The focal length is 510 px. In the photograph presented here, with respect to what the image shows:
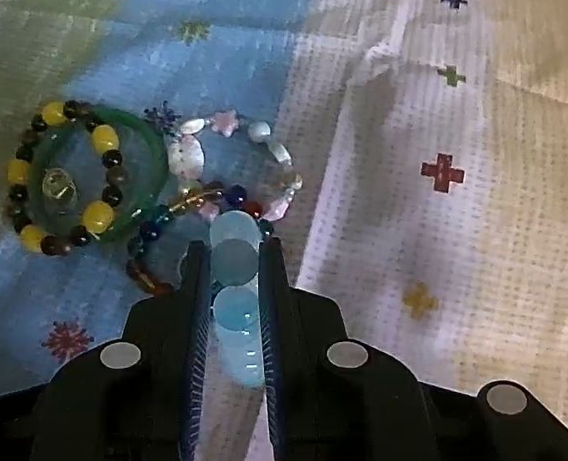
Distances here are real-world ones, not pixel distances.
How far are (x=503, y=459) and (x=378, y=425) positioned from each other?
0.019 meters

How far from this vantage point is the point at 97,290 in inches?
8.51

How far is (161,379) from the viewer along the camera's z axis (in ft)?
0.264

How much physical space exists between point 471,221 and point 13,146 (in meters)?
0.231

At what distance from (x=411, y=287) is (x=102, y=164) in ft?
0.509

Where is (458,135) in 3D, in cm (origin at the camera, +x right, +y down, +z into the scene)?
(8.4, -4.3, 23.3)

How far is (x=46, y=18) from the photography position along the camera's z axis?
0.898 ft

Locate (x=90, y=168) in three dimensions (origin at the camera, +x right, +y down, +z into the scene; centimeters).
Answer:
(-9.5, -2.9, 23.9)

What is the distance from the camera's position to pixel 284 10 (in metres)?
0.265

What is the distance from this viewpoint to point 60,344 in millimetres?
206

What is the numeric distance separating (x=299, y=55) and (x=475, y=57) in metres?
0.095

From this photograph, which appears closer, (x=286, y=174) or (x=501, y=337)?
(x=501, y=337)

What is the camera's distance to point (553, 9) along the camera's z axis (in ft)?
0.863

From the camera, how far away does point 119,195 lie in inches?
8.56

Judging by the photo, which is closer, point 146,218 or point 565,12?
point 146,218

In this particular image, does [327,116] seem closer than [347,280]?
No

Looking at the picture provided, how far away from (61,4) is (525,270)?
30.2cm

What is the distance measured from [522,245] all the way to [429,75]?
9.8cm

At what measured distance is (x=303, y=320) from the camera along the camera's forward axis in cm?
9.6

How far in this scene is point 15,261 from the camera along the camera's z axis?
220 mm

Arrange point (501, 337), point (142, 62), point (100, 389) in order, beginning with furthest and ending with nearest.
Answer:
point (142, 62) → point (501, 337) → point (100, 389)

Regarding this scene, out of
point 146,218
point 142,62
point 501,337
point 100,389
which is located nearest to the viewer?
point 100,389

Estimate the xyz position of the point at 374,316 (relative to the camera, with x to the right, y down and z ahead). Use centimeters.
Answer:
(3.7, 3.6, 20.7)
